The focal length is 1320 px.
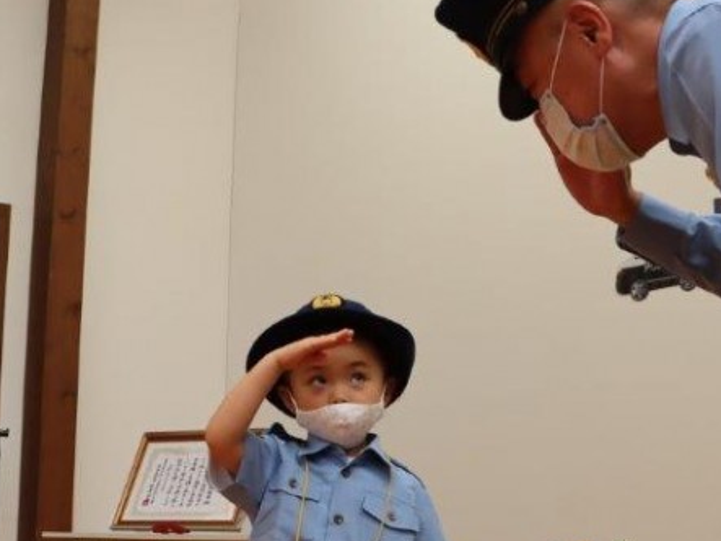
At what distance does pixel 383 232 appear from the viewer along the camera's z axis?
17.5 ft

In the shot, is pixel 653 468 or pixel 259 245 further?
pixel 259 245

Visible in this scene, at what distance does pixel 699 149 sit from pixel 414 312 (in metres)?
4.15

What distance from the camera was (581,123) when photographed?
1.19 meters

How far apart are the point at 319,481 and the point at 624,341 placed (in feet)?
8.54

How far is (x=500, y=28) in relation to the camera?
121 centimetres

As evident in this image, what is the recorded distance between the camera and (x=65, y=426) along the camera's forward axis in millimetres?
5152

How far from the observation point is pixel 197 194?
5.80 metres

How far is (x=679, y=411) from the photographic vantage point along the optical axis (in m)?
4.35

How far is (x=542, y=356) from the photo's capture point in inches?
188

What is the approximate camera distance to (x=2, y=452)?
5168 mm

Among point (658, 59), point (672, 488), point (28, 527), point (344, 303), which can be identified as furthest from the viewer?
point (28, 527)

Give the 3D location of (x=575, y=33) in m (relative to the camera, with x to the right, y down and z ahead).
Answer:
(0.19, -0.21, 1.15)

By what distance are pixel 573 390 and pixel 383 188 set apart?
1237mm

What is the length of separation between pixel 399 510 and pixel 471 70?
3.31 meters

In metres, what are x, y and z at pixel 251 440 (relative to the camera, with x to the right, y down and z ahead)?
(-0.18, 0.27, 2.13)

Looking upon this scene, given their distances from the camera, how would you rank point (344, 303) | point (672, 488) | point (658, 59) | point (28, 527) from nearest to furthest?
point (658, 59) < point (344, 303) < point (672, 488) < point (28, 527)

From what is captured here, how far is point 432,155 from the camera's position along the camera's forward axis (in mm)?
5258

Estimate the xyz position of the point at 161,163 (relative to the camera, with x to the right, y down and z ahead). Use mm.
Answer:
(-847, -454, 5717)

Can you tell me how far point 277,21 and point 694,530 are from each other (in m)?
2.95

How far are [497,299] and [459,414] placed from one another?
0.46 m

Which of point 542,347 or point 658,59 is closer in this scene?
point 658,59
